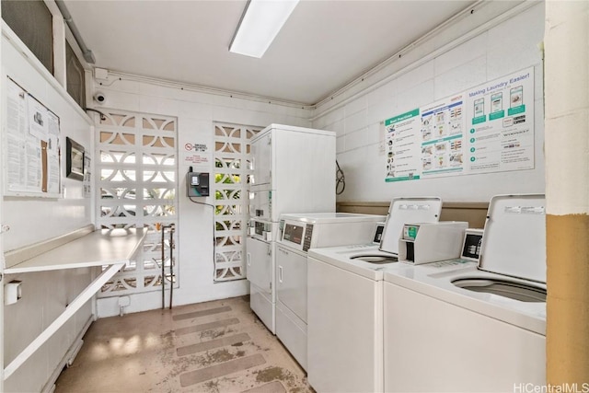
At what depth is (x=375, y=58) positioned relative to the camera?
2.73 meters

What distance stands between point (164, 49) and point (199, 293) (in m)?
2.79

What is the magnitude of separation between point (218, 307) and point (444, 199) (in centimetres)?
275

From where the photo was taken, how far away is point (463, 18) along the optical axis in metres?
2.04

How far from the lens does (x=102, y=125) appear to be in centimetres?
306

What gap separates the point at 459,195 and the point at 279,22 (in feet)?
6.43

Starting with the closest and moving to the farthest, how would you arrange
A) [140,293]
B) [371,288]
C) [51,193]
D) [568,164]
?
[568,164]
[371,288]
[51,193]
[140,293]

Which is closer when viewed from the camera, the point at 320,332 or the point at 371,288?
the point at 371,288

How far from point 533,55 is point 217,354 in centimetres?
315

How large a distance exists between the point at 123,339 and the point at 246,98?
122 inches

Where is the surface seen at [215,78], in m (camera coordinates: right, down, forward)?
(-0.95, -1.42, 3.22)

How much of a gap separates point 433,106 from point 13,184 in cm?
281

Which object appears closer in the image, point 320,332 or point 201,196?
point 320,332

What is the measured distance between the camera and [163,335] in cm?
262

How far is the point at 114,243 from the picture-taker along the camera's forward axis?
196 cm

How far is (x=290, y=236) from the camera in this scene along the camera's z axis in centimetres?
242

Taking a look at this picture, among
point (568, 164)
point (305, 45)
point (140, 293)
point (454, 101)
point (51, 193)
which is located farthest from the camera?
point (140, 293)

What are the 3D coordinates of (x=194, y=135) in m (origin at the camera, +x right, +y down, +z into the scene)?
(-1.28, -0.78, 3.42)

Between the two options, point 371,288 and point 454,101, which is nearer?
point 371,288

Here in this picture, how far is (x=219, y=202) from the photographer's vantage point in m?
3.55

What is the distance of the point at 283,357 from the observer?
7.47 ft

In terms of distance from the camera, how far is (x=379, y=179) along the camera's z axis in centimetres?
282

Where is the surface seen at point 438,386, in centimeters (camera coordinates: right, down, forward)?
(57, 75, 105)
